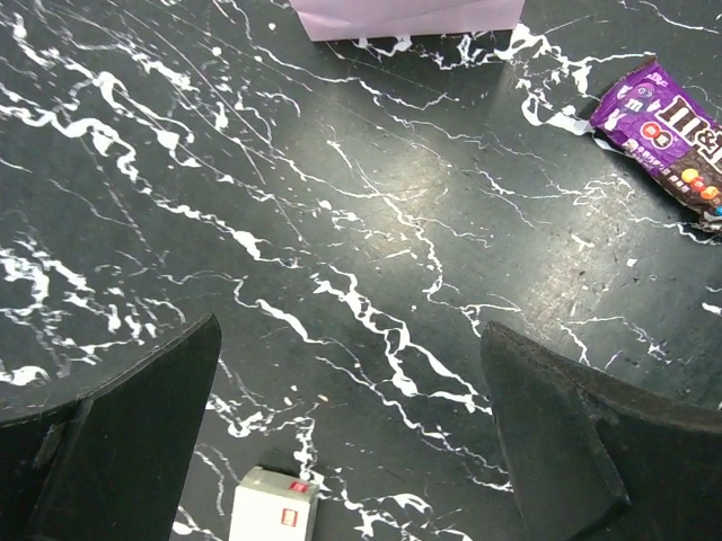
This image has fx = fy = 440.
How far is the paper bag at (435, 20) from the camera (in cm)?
30.0
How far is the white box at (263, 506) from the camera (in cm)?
31.3
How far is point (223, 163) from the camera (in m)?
0.350
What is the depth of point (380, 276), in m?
0.329
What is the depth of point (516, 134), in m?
0.310
